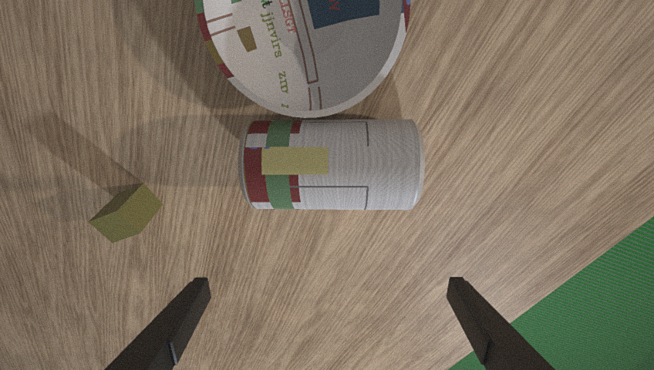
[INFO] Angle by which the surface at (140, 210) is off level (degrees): 90°
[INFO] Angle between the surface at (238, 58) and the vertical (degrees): 34°
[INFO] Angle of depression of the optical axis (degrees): 55°
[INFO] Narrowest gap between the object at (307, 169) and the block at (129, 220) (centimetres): 11.3 centimeters
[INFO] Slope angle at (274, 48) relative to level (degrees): 34°
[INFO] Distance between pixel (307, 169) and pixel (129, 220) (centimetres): 17.4 centimeters
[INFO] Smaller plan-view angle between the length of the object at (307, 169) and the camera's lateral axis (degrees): 2°
